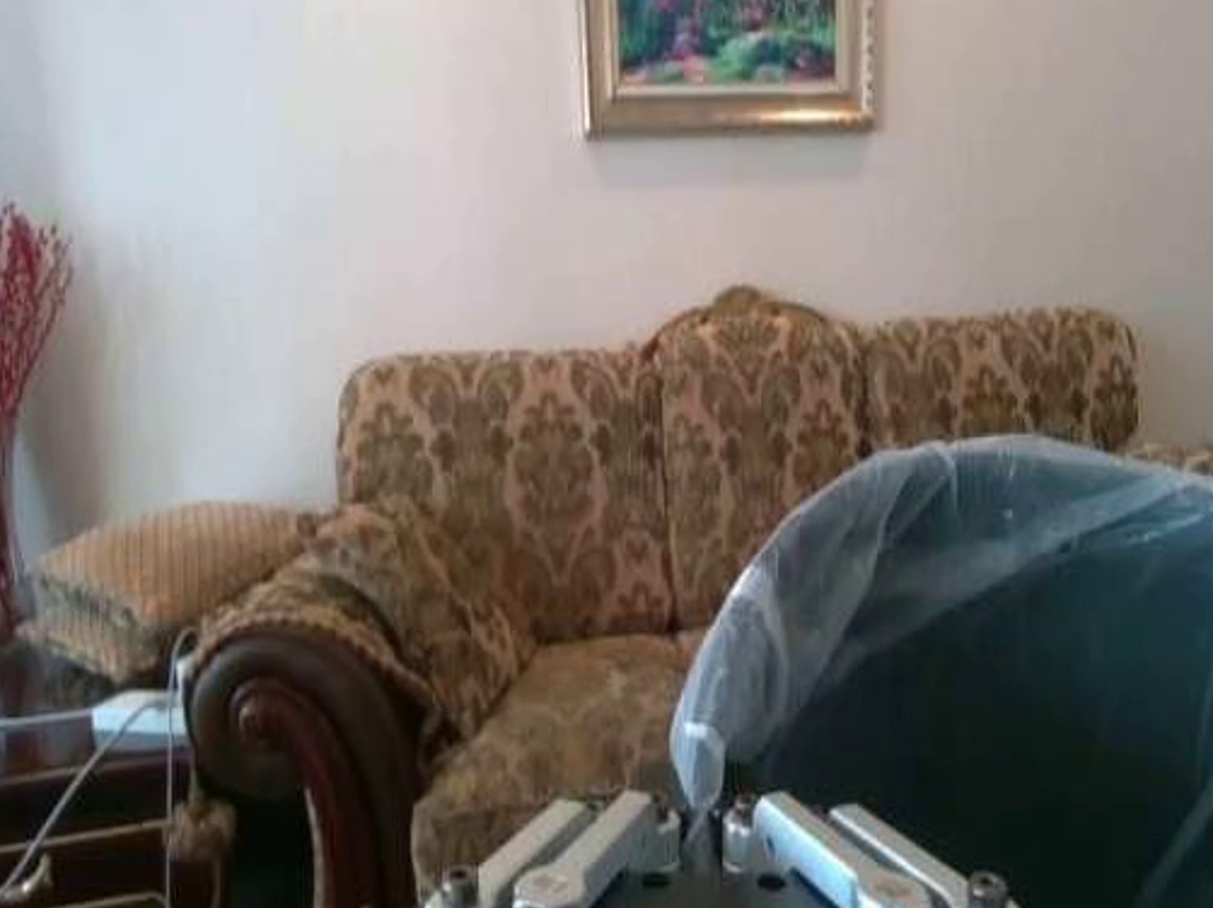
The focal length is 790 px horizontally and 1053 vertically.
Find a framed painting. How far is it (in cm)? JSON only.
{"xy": [711, 32], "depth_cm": 208.8}
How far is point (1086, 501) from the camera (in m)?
0.261
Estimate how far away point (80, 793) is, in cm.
125.9
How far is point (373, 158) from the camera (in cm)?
199.4
